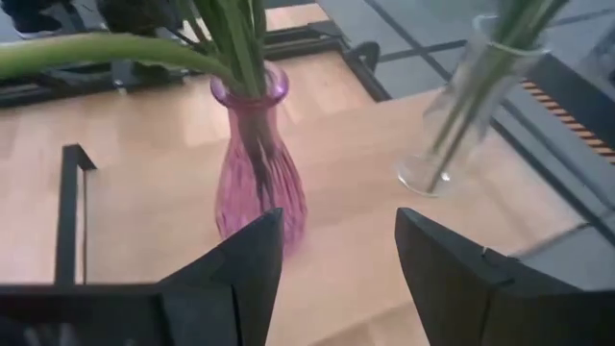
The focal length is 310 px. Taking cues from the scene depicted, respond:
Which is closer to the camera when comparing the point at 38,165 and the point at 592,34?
the point at 38,165

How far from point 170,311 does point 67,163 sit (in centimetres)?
24.9

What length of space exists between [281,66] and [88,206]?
45.4 centimetres

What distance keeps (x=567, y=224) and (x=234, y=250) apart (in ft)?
1.04

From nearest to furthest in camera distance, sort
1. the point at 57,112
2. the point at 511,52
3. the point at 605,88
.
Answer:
the point at 511,52 < the point at 57,112 < the point at 605,88

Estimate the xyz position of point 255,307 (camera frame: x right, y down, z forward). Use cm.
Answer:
(-1.3, 3.5, 8.0)

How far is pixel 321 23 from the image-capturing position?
0.68 m

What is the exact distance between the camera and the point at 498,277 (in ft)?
0.20

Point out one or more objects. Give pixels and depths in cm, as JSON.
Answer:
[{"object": "purple vase", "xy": [256, 183], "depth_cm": 18.5}]

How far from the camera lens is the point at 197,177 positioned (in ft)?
0.89

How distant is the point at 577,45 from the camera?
7.798 ft

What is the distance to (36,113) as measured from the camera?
487mm

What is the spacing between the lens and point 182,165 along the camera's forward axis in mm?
277

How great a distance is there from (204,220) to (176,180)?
4.9 centimetres

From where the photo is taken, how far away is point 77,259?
19.3cm

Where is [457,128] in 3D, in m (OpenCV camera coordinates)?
(0.120, -0.034, 0.244)

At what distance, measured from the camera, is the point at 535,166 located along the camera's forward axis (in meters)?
0.31

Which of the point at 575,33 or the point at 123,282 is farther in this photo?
the point at 575,33
